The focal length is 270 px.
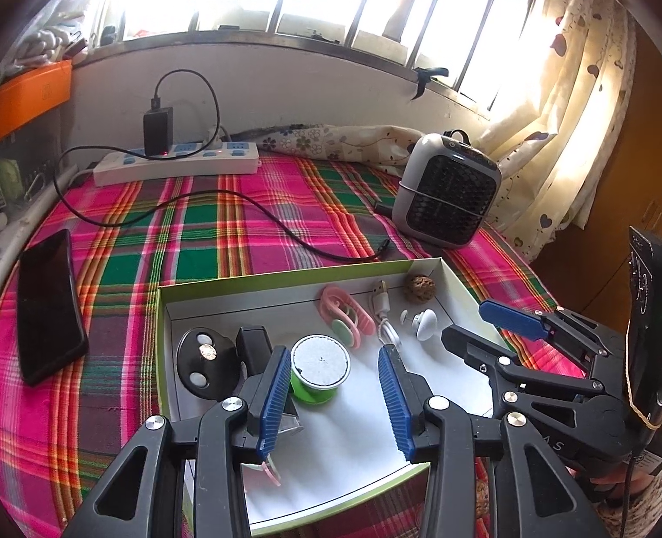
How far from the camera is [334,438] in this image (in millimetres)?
137

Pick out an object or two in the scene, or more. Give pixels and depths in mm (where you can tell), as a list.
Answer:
- white USB cable (384, 313)
- pink plastic clip (345, 315): 185 mm
- white power strip (177, 165): 300 mm

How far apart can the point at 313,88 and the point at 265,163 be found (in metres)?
0.17

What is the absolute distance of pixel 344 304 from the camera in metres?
0.20

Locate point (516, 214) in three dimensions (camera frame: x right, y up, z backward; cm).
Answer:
(53.1, 16.4, -62.6)

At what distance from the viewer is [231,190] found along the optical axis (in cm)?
28.4

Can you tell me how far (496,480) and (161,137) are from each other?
43.7 centimetres

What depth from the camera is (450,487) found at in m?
0.04

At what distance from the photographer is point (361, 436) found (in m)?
0.14

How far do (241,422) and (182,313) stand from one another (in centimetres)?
12.0

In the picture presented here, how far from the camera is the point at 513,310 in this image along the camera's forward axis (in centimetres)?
15.9

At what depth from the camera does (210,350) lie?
0.434 ft

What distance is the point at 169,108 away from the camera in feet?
0.89

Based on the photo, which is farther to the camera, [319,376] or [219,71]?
[219,71]

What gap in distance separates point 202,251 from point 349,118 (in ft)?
1.29

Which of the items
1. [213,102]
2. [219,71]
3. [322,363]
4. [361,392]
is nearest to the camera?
[322,363]

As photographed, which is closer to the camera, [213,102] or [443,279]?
[443,279]

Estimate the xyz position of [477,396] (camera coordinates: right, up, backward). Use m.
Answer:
(0.120, -0.103, -0.177)
